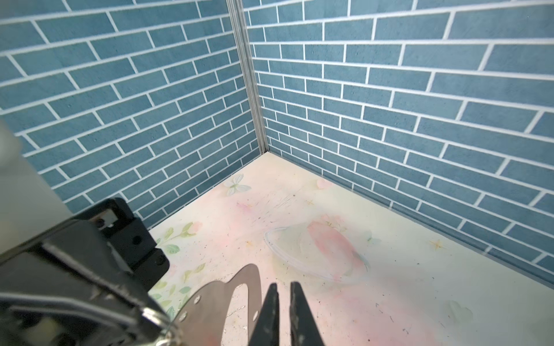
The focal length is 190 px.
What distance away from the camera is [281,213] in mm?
601

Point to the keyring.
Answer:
(206, 300)

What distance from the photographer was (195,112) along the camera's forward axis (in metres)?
0.644

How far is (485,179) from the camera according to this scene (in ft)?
1.292

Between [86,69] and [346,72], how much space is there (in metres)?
0.602

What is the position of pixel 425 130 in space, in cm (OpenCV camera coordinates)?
(31.1, -10.4, 42.4)

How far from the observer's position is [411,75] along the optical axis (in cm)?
39.3

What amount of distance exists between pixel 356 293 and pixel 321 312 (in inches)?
3.29

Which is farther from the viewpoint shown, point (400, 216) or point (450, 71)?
point (400, 216)

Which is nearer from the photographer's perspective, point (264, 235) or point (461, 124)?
point (461, 124)

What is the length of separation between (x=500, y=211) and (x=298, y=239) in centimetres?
43.5

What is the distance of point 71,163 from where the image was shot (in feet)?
1.562

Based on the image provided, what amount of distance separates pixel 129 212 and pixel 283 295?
379mm

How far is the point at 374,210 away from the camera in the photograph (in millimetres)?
567

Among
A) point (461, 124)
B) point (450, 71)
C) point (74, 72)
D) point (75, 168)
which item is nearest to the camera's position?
point (450, 71)

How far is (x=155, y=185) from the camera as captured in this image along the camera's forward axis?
639 millimetres

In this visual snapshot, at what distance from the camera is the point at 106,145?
51.1 centimetres

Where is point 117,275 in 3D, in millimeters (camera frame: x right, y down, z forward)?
(-76, 41, 90)
